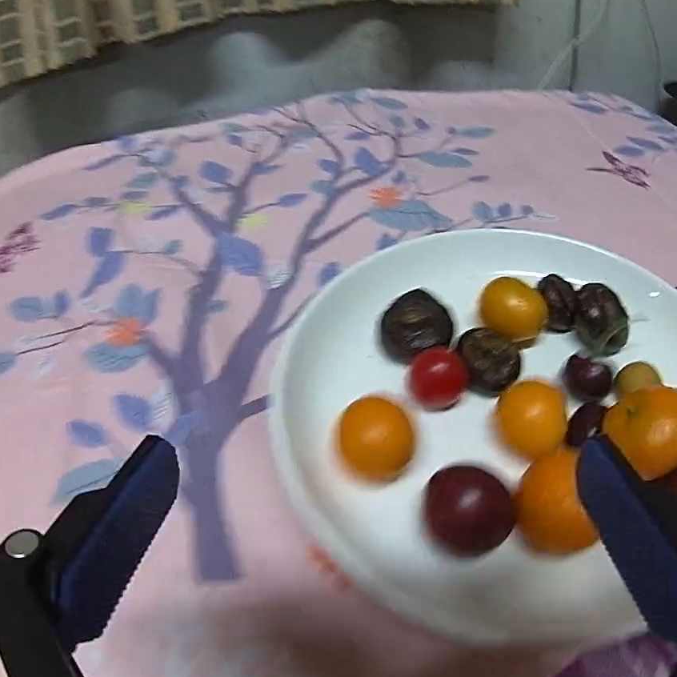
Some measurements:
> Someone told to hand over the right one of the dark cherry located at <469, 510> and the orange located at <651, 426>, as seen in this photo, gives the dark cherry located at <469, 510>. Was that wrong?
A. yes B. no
A.
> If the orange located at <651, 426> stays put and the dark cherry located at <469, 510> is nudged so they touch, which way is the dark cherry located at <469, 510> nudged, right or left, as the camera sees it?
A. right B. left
A.
